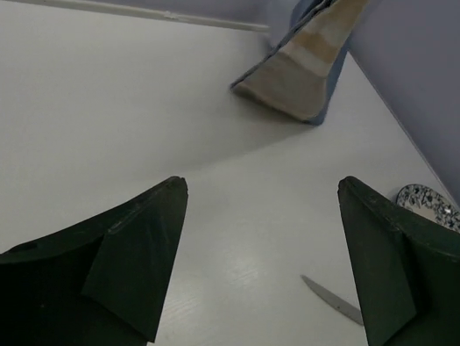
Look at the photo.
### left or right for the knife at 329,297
Right

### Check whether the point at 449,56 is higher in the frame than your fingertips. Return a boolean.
True

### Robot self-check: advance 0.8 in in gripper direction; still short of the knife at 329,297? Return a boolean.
True

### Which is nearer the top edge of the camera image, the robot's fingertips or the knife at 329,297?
The robot's fingertips

